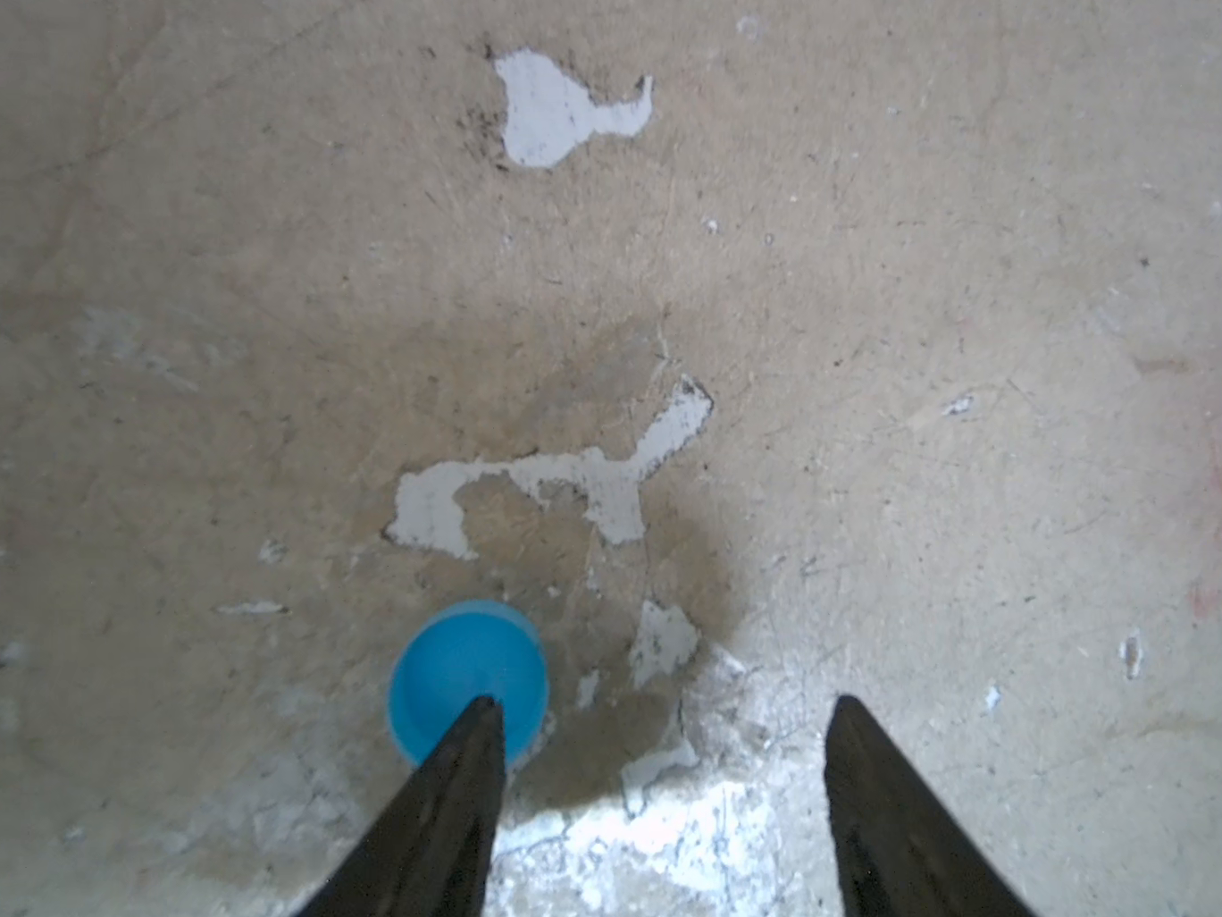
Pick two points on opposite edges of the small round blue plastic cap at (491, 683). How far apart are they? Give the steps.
Real size: about 2.5 cm
Edge pixels: (392, 681), (549, 685)
Size in pixels = sqrt((549 - 392)^2 + (685 - 681)^2) = 157 px
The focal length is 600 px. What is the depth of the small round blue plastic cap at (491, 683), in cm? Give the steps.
Distance from the camera = focal length * real size / size in pixels = 600 * 2.5 / 157 = 9.6 cm
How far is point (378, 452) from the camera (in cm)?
10.7
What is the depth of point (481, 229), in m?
0.112
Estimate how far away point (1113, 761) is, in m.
0.137
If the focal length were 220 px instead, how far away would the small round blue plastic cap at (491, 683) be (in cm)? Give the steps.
Distance from the camera = focal length * real size / size in pixels = 220 * 2.5 / 157 = 3.5 cm
